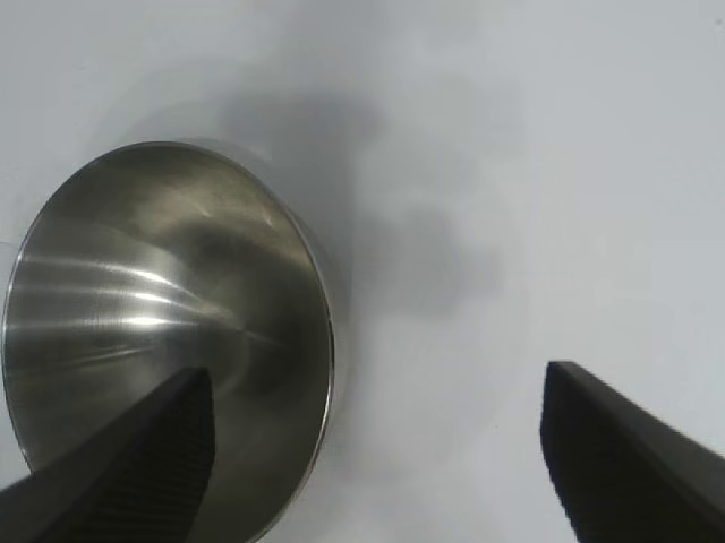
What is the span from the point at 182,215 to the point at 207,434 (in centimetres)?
24.3

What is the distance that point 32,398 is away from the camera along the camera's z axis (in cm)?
30.2

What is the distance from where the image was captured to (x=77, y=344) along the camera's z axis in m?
0.323

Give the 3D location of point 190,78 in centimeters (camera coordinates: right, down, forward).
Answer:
(-11.7, -12.0, 38.8)

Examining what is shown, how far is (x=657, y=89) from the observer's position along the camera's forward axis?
296mm

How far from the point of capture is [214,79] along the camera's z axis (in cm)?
38.2

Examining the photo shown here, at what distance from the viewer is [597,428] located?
9.5cm

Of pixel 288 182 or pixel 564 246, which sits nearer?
pixel 564 246

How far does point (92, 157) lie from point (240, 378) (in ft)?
0.632

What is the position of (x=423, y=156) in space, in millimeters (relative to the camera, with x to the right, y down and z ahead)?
(32, -58, 332)

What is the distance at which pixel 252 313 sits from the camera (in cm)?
35.1

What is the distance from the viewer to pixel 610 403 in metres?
0.098

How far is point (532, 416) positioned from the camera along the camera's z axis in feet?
0.981

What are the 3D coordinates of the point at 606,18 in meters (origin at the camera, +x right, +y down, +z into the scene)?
(0.126, -0.126, 0.307)

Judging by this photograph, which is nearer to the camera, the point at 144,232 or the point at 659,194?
the point at 659,194

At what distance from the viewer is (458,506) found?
307 millimetres

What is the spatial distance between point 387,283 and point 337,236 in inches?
1.66

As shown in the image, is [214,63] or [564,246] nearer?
[564,246]

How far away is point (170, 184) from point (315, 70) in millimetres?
116

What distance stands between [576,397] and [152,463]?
72 mm

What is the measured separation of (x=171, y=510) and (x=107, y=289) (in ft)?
0.858
